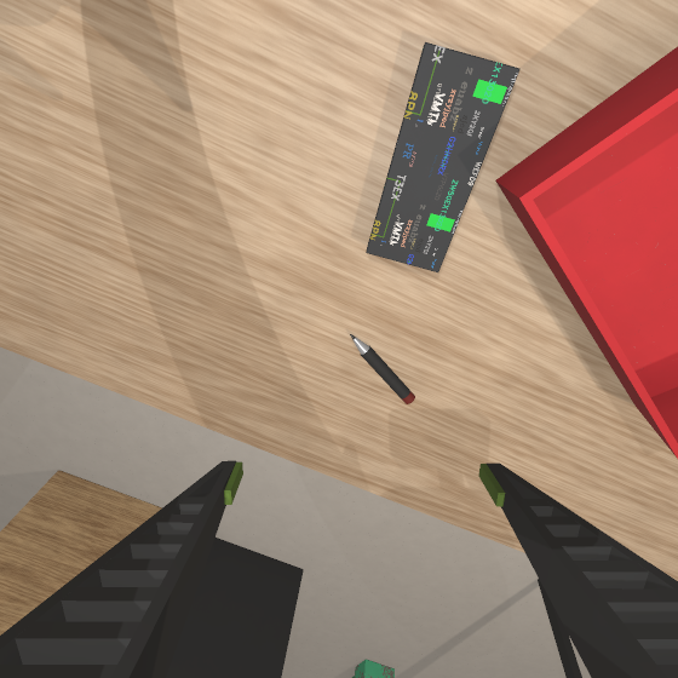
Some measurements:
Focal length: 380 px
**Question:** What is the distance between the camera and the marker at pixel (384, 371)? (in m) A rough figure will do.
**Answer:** 0.40

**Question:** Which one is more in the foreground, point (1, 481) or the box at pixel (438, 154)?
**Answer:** box at pixel (438, 154)

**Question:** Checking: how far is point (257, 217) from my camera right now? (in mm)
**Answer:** 346

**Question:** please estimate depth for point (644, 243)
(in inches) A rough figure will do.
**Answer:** 12

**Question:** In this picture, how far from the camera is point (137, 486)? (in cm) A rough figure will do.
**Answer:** 177

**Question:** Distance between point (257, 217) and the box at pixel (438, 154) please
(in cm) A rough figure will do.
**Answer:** 16

